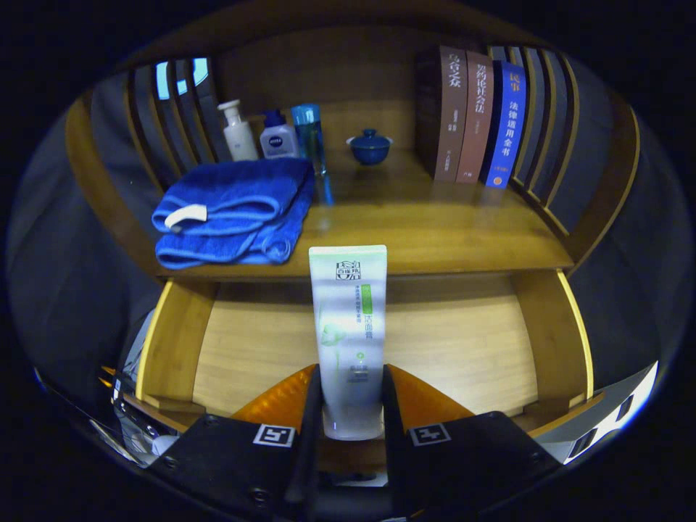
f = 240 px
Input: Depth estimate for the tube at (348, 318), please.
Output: I'd say 12.3 centimeters.
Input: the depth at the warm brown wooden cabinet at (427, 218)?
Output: That's 26.3 centimeters.
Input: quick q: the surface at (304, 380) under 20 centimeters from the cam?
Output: Yes.
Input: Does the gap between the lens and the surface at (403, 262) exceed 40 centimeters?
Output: No.
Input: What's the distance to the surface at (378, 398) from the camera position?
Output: That's 11.7 centimeters.
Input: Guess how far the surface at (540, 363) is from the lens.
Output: I'd estimate 21.4 centimeters.
